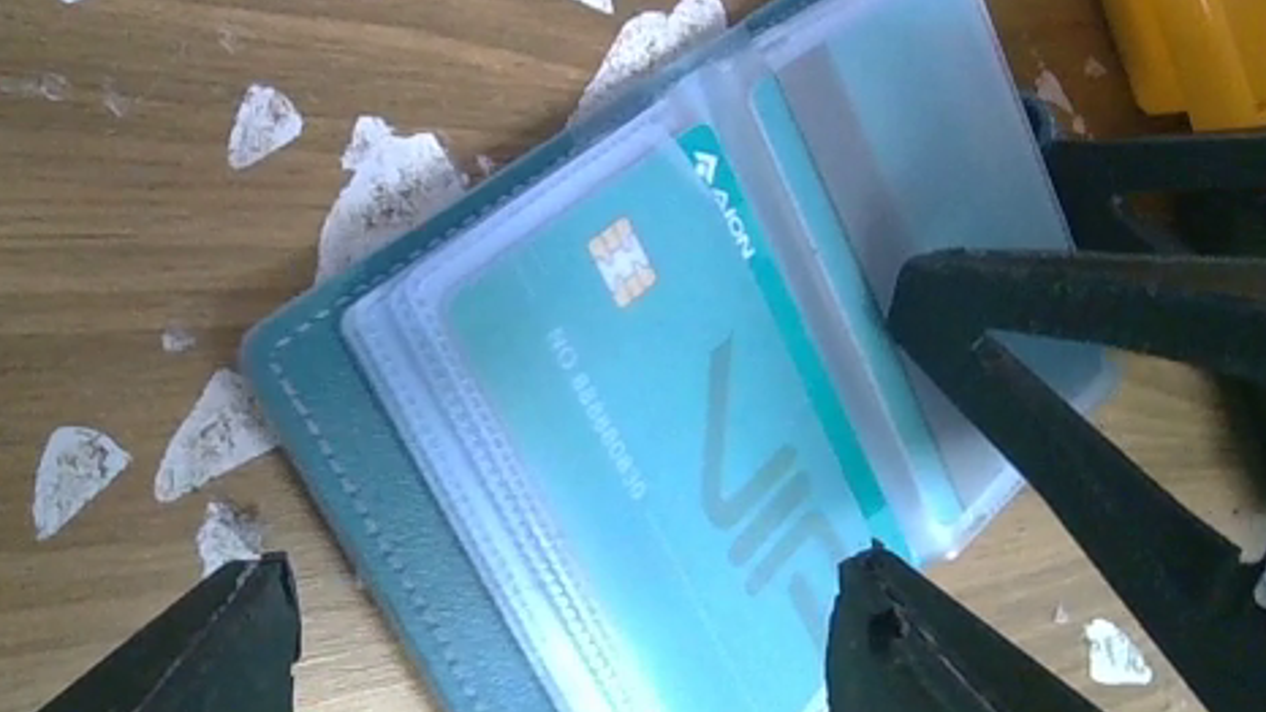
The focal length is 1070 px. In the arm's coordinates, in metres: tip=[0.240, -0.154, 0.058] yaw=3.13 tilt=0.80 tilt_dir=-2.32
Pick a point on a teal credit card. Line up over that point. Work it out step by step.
Teal credit card: at (639, 476)
Spot straight below the gripper: (359, 556)
Error right in the image ~ 0.039 m
Error up in the image ~ 0.007 m
Image right, in the arm's axes = (cos(yaw), sin(yaw)) = (cos(3.13), sin(3.13)) = (-1.000, 0.012)
Image up, in the arm's axes = (-sin(yaw), cos(yaw)) = (-0.012, -1.000)
Move = error right * image right + error up * image up = 0.039 * (-1.000, 0.012) + 0.007 * (-0.012, -1.000) = (-0.039, -0.007) m
Goal = tip + move = (0.240, -0.154) + (-0.039, -0.007) = (0.201, -0.161) m
Length of the move = sqrt((-0.039)**2 + (-0.007)**2) = 0.040 m
Lined up already (within 0.02 m)? 0.040 >= 0.02, so no
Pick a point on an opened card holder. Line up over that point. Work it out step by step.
Opened card holder: at (857, 123)
Spot straight below the gripper: (359, 556)
Error right in the image ~ 0.084 m
Error up in the image ~ 0.063 m
Image right, in the arm's axes = (cos(yaw), sin(yaw)) = (cos(3.13), sin(3.13)) = (-1.000, 0.012)
Image up, in the arm's axes = (-sin(yaw), cos(yaw)) = (-0.012, -1.000)
Move = error right * image right + error up * image up = 0.084 * (-1.000, 0.012) + 0.063 * (-0.012, -1.000) = (-0.085, -0.062) m
Goal = tip + move = (0.240, -0.154) + (-0.085, -0.062) = (0.155, -0.216) m
Length of the move = sqrt((-0.085)**2 + (-0.062)**2) = 0.105 m
Lined up already (within 0.02 m)? 0.105 >= 0.02, so no
